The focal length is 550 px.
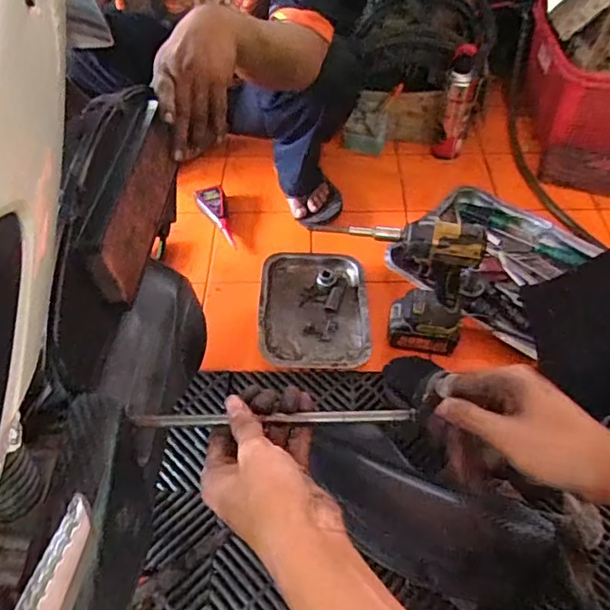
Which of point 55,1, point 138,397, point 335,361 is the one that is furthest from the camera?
point 335,361

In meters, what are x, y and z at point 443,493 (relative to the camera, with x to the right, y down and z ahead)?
(0.182, 0.247, 0.734)

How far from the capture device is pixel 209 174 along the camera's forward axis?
120.7cm

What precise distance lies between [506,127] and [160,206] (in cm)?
103.0

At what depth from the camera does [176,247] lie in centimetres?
109.8

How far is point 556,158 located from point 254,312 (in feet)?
2.511

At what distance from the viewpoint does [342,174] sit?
3.992 ft

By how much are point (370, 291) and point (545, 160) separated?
537mm

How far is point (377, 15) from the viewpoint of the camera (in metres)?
1.279

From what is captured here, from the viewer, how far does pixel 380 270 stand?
1.050 metres

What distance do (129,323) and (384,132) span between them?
0.914 m

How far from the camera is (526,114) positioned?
4.400 ft

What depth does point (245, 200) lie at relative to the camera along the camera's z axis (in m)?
1.201

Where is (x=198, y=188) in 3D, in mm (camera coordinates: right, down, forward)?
(-227, -247, 1171)

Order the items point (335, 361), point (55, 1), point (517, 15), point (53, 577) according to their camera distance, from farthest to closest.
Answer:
point (517, 15)
point (335, 361)
point (55, 1)
point (53, 577)

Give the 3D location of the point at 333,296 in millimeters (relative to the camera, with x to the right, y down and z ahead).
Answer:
(51, -16, 1008)

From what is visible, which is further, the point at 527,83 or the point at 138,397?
the point at 527,83

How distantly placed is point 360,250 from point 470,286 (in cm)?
20.9

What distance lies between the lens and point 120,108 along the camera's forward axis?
1.631ft

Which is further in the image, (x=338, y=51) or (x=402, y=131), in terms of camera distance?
(x=402, y=131)

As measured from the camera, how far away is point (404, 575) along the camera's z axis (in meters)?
0.724

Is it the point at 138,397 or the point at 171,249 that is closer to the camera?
the point at 138,397

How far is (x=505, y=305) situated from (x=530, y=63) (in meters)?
0.644
